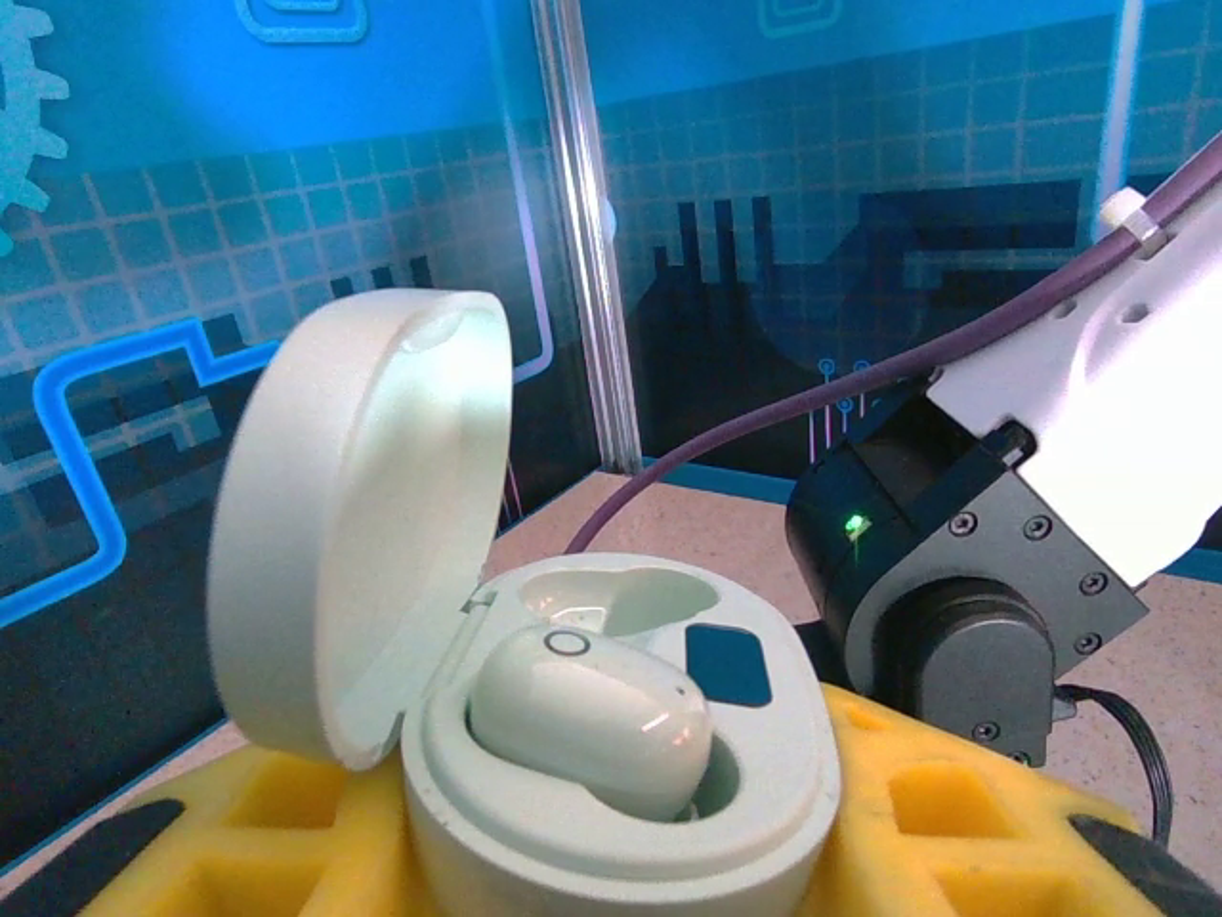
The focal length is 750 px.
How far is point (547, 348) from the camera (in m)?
0.85
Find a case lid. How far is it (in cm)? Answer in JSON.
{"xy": [405, 402], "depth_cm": 7.9}
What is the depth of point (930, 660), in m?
0.16
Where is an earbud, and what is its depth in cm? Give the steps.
Pixel: (575, 705)
Endpoints: (484, 665), (707, 765)
Apparent span = sqrt((707 - 484)^2 + (765 - 665)^2) = 244 px
Actual span ≈ 2.0 cm
Distance from the camera = focal length * actual span / apparent span = 750 * 2.0 / 244 = 6.1 cm
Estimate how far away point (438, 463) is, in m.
0.09
